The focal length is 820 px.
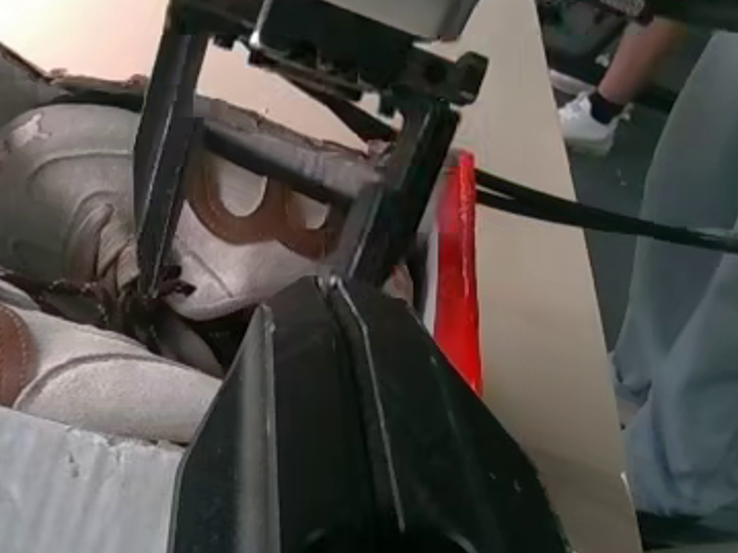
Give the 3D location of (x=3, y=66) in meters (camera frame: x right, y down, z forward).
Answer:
(-0.116, -0.067, 0.244)

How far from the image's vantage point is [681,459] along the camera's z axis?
1161 millimetres

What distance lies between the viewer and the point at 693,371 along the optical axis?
1.115 metres

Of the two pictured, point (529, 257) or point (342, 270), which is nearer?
point (342, 270)

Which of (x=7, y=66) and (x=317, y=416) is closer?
(x=317, y=416)

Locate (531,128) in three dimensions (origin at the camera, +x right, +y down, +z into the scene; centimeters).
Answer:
(8.8, -8.3, 46.5)

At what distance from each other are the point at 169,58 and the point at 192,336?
3.28 inches

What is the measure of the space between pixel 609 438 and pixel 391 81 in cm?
18.2

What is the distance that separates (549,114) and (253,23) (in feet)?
1.127

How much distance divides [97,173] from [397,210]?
99mm

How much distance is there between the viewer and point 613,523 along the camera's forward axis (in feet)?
0.901

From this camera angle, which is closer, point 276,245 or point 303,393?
point 303,393

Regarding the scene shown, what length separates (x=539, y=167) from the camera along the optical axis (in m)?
0.428

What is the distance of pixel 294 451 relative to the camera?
6.2cm

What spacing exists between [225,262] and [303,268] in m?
0.023

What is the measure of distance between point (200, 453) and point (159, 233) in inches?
6.34

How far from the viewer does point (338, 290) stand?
83 mm

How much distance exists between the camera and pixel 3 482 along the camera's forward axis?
0.126 metres

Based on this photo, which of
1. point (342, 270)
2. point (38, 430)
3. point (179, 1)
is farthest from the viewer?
point (342, 270)

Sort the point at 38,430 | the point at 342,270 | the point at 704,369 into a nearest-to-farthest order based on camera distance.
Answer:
the point at 38,430 < the point at 342,270 < the point at 704,369

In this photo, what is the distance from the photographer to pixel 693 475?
1.177 metres

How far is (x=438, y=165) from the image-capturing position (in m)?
0.194

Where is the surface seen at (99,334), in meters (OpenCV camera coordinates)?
(-0.067, 0.014, 0.195)
